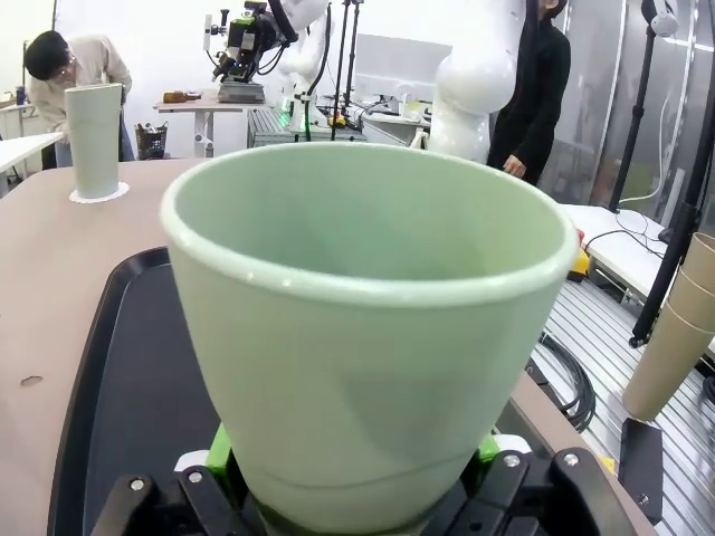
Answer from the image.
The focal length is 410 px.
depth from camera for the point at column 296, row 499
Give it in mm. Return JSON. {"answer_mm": 81}
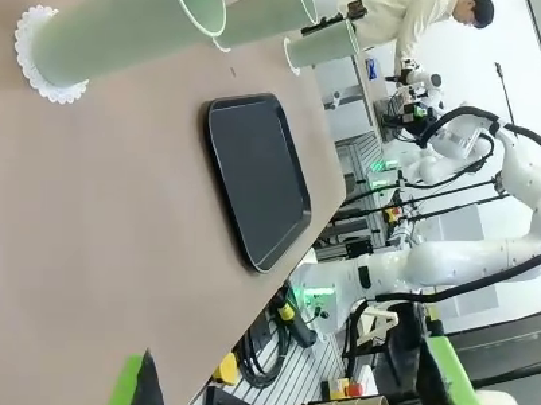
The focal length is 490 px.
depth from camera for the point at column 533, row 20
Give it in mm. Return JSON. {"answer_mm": 3125}
